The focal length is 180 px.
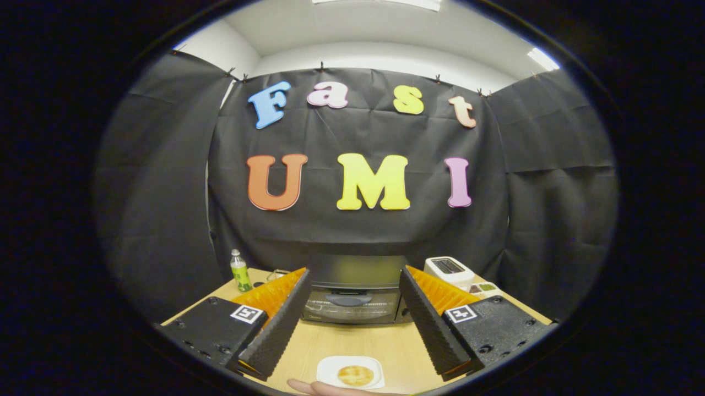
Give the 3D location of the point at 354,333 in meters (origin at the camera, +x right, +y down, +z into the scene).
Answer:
(-0.004, 0.409, 0.376)

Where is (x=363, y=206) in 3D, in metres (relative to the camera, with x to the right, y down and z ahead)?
(0.030, 0.007, 0.824)

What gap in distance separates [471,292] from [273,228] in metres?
0.902

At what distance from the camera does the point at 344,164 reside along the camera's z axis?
0.849m

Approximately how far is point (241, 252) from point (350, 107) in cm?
106.9

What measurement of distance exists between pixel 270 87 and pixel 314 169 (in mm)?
765

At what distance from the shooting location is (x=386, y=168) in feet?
2.831

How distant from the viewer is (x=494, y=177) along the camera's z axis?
34.60 inches

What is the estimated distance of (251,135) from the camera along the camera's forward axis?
802mm

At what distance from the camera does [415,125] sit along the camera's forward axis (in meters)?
0.902

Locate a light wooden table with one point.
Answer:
[352,344]

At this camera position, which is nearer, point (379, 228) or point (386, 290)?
point (386, 290)

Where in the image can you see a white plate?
(351,372)

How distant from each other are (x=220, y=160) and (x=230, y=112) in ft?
1.259

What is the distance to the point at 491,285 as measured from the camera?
0.510m

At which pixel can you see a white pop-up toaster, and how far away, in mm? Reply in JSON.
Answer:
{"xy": [449, 270], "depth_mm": 485}

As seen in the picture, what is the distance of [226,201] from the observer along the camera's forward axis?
0.743m

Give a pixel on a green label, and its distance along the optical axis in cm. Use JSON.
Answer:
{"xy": [240, 271], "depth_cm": 48.5}

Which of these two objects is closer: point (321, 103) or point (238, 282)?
point (238, 282)

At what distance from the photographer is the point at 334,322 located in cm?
40.1

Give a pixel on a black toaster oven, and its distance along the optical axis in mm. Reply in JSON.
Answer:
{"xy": [352, 291], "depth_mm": 369}

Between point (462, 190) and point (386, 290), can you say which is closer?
point (386, 290)
